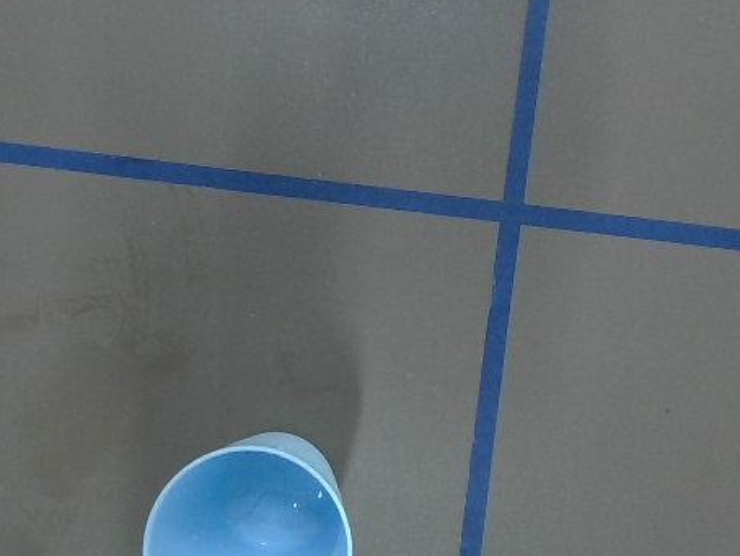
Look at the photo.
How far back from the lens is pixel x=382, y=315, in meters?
0.356 m
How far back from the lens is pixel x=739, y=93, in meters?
0.356 m
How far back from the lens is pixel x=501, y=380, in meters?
0.356 m
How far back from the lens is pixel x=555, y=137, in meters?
0.356 m
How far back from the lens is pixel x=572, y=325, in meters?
0.356 m
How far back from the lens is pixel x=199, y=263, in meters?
0.356 m
